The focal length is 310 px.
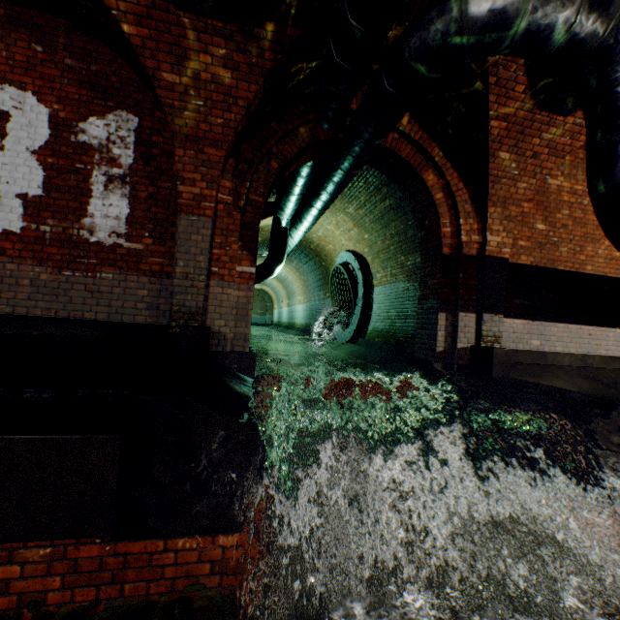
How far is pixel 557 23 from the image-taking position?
280 cm

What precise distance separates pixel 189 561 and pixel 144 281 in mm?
3366

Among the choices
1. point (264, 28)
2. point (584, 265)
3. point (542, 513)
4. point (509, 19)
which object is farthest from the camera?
point (584, 265)

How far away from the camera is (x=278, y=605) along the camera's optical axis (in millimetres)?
2275

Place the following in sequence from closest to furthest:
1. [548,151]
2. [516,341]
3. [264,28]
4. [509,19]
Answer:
1. [509,19]
2. [264,28]
3. [548,151]
4. [516,341]

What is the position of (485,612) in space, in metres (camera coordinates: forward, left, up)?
(3.09, -1.75, -3.02)

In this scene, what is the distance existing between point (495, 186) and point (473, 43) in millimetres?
2740

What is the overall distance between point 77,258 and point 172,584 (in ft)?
12.9

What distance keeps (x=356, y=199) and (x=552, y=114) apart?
4598 millimetres

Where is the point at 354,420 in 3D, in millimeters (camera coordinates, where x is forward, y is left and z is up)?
(3789, -539, -1356)

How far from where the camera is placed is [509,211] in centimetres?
538

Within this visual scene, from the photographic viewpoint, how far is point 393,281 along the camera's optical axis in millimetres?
8523

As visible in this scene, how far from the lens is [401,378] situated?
5941 millimetres

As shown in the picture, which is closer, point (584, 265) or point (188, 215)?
point (188, 215)

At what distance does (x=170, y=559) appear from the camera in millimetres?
2283

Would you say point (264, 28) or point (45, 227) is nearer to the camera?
point (264, 28)

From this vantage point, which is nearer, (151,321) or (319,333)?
(151,321)

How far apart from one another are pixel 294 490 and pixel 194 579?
966 millimetres

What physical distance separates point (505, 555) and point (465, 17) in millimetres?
5113

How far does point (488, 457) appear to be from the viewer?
3178 mm

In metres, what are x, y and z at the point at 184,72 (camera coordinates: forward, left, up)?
(3.88, 1.57, 2.98)

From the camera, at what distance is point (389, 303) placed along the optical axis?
8.67 metres

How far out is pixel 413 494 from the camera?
2.86 meters
